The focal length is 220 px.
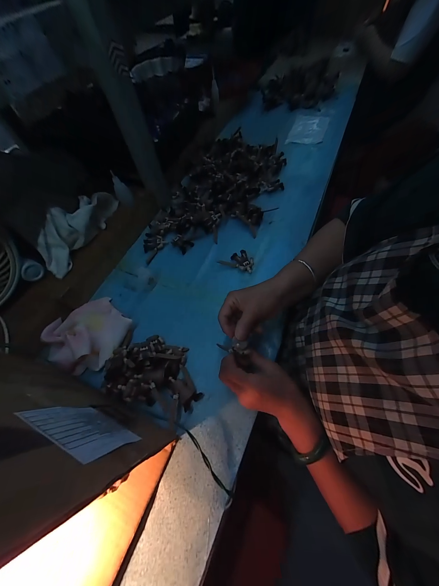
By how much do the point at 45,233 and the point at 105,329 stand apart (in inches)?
9.15

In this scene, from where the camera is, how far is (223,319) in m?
0.35

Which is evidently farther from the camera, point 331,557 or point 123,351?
point 331,557

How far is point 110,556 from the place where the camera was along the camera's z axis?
280 mm

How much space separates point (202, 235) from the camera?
545 mm

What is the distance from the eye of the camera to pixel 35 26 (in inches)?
11.54

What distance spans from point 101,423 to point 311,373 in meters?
0.27

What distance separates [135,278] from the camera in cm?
50.5

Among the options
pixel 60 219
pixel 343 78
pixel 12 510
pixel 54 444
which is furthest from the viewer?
pixel 343 78

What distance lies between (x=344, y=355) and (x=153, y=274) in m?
0.40

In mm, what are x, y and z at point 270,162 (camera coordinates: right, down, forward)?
(161, -411, 677)

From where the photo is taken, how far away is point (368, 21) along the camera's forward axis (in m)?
1.09

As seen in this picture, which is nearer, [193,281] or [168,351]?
[168,351]

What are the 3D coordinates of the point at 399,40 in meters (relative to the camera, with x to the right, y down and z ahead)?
(0.745, -1.046, 0.894)

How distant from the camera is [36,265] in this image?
0.44 metres

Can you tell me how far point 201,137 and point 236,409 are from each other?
75.2 centimetres

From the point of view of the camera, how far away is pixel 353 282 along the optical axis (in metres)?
0.27

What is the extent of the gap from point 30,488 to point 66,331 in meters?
0.35

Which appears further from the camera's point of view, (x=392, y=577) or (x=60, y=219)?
(x=60, y=219)

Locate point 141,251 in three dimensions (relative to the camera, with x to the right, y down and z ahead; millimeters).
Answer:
(-195, -103, 538)

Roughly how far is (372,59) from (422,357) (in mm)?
1502

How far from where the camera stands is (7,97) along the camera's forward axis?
295 mm

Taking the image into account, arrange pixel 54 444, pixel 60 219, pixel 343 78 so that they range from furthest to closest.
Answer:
pixel 343 78, pixel 60 219, pixel 54 444
